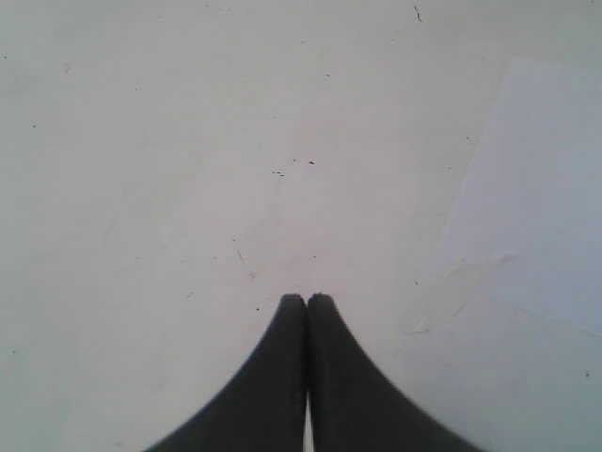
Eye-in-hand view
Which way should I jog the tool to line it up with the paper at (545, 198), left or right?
Right.
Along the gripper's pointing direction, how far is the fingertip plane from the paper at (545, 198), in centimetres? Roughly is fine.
16 centimetres.
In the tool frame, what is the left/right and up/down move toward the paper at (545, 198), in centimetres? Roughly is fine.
15 centimetres right / 2 centimetres down.
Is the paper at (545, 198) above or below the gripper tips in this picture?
Above.
